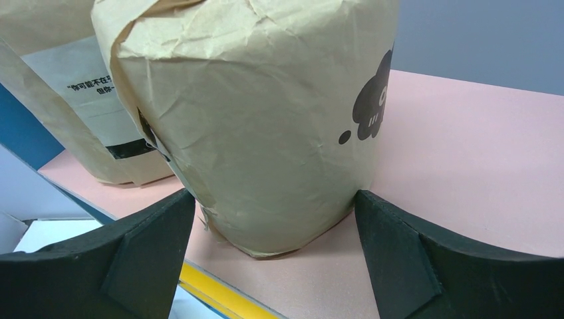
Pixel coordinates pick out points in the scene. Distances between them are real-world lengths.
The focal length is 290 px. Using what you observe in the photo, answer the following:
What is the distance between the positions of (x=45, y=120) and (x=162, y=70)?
129mm

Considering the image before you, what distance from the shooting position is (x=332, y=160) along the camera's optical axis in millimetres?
108

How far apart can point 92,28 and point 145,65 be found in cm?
7.4

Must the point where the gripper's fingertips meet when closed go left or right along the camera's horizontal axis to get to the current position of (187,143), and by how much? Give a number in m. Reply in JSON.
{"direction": "left", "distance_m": 0.025}

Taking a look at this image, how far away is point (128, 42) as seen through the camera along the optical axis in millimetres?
73

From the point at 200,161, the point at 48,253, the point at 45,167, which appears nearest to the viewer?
the point at 48,253

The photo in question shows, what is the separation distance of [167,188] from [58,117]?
0.070 meters

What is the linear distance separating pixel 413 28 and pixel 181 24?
311mm

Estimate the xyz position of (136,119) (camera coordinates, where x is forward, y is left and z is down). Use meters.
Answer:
(0.087, 0.044, -0.012)

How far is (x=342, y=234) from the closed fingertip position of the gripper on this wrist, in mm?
41

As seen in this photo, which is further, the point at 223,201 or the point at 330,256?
the point at 330,256

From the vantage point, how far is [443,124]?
18.9 cm

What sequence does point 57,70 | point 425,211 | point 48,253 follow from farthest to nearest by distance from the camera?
point 425,211, point 57,70, point 48,253

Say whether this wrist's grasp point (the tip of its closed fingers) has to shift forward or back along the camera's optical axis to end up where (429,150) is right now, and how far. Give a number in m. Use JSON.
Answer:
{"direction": "forward", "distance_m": 0.028}

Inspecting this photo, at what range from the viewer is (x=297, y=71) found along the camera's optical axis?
7.4 centimetres

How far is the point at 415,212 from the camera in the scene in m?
0.152

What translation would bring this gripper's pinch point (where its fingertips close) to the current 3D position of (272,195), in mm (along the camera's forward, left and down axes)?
(-40, 0, -5)

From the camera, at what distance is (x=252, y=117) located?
8.1 centimetres

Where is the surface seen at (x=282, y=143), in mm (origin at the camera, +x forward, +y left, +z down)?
(91, -1, -5)

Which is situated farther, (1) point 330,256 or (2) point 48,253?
(1) point 330,256

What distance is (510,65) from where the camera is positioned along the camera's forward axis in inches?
13.20

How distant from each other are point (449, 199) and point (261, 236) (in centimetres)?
10.3

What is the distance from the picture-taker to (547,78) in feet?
1.126

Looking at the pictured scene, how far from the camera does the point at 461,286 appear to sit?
0.064 metres

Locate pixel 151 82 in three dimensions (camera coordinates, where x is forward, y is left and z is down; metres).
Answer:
(0.074, 0.033, -0.020)

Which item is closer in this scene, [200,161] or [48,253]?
[48,253]

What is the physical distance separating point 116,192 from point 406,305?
183 millimetres
